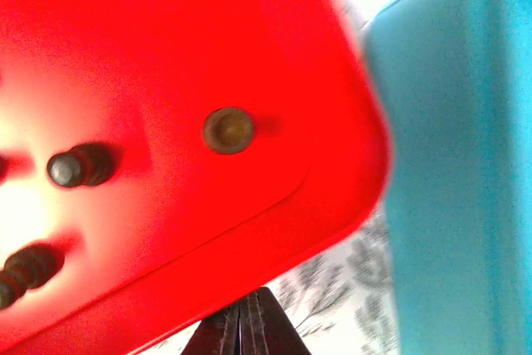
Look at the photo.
Question: Work out how far the dark pawn located at column 81, row 166 is from the camera's viewpoint. Measure in cm.
Answer: The depth is 10.9 cm.

Question: Tell me if the dark pawn located at column 81, row 166 would slide into a 3 cm opening without touching the sides. Return a boolean.
Answer: True

